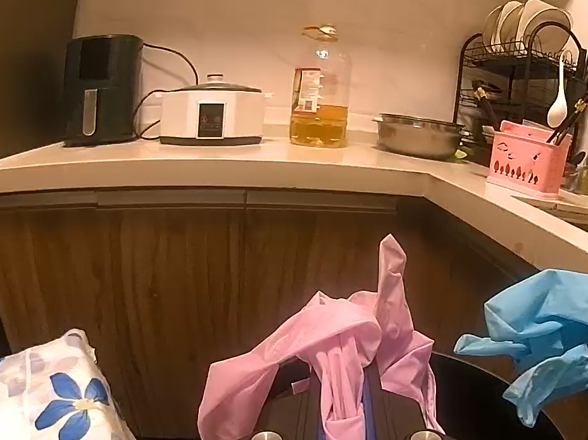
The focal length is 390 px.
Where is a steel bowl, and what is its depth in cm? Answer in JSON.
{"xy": [420, 133], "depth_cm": 102.7}
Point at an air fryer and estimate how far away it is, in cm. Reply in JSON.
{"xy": [101, 90], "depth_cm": 76.9}
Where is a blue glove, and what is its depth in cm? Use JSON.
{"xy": [544, 333], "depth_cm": 12.6}
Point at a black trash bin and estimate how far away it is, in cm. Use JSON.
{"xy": [474, 384], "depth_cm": 29.2}
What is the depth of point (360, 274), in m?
0.804
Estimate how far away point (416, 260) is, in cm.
80.9
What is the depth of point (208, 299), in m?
0.749
